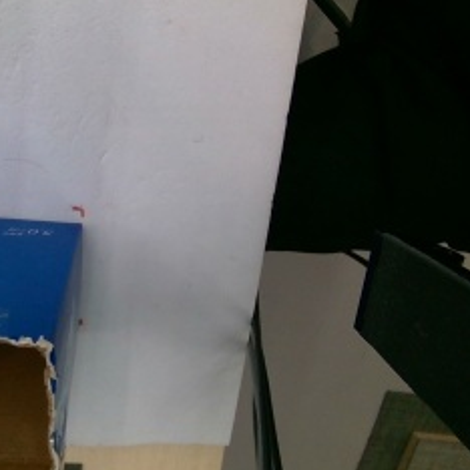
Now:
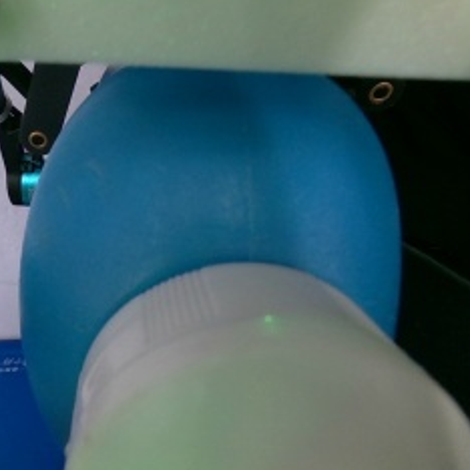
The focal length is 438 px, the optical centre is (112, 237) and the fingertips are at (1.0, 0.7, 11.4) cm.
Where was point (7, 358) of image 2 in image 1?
[12, 227]
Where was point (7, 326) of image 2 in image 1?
[15, 204]
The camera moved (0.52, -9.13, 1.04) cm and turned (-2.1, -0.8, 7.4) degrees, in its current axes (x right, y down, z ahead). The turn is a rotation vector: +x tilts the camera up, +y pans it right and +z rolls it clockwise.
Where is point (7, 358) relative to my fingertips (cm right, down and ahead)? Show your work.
Match in image 1: (12, 227)
Lens distortion: small
Without the rotation = (12, 227) rotated by (2.1, 0.8, -7.4) degrees = (17, 224)
Parallax in y = 224 - 358 = -134 px
Pixels from centre = 224 - 237 = -13 px
Depth = (focal length * move down - pixels from centre * move ahead) / parallax = (438 * (-9.13) - (-13) * 1.04) / (-134) = (-3998.94 - (-13.52)) / (-134) = -3985.42 / (-134) = 29.7 cm
Right of the camera = (x - centre x) * depth / focal length = (7 - 112) * 29.7 / 438 = -7.1 cm
Down from the camera = (y - centre y) * depth / focal length = (358 - 237) * 29.7 / 438 = 8.2 cm
From the fingertips = (right, down, depth) - fingertips = (-7.1, 8.2, 29.7) - (1.0, 0.7, 11.4) = (-8.1, 7.5, 18.3) cm
Would the fingertips close on that exact spot? no
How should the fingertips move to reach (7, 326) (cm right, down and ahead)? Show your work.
Match in image 1: (15, 204)
Lens distortion: small
Without the rotation = (15, 204) rotated by (2.1, 0.8, -7.4) degrees = (17, 200)
Parallax in y = 200 - 326 = -126 px
Pixels from centre = 200 - 237 = -37 px
Depth = (focal length * move down - pixels from centre * move ahead) / parallax = (438 * (-9.13) - (-37) * 1.04) / (-126) = (-3998.94 - (-38.48)) / (-126) = -3960.46 / (-126) = 31.4 cm
Right of the camera = (x - centre x) * depth / focal length = (7 - 112) * 31.4 / 438 = -7.5 cm
Down from the camera = (y - centre y) * depth / focal length = (326 - 237) * 31.4 / 438 = 6.4 cm
From the fingertips = (right, down, depth) - fingertips = (-7.5, 6.4, 31.4) - (1.0, 0.7, 11.4) = (-8.5, 5.7, 20.0) cm
Would the fingertips close on that exact spot? no
